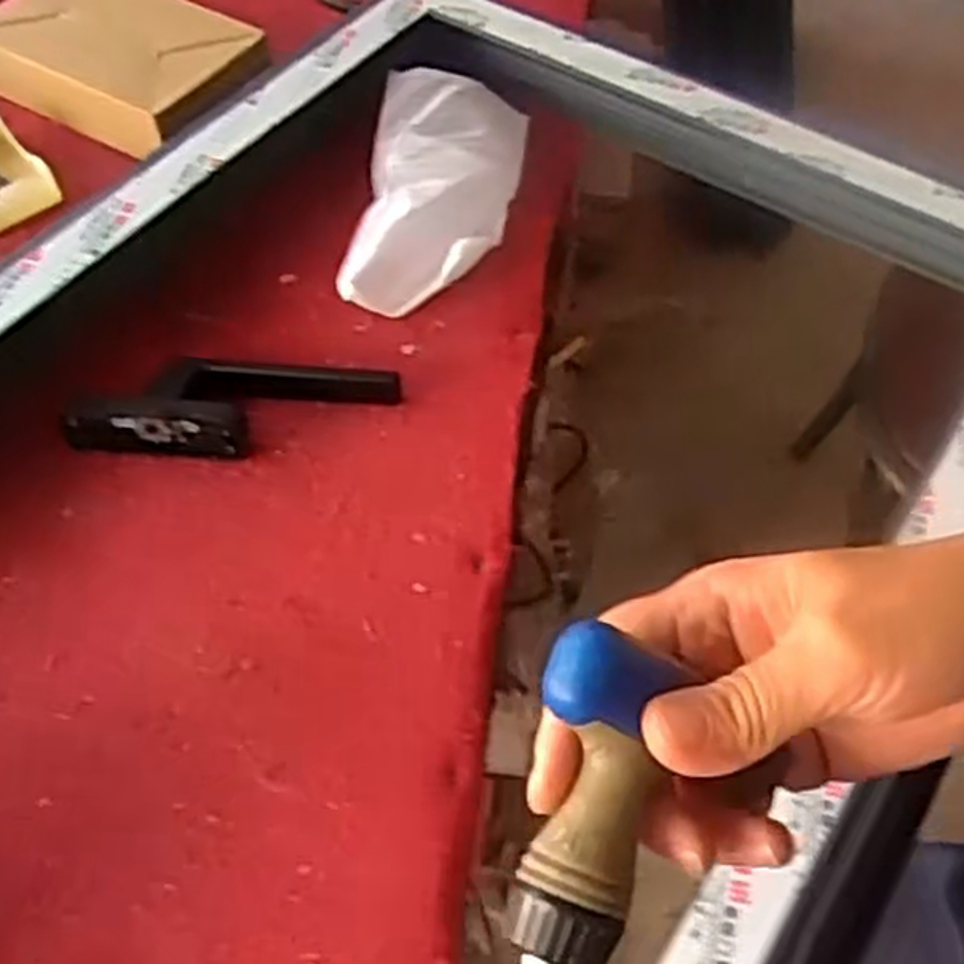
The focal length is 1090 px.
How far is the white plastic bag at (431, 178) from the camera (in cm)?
71.2
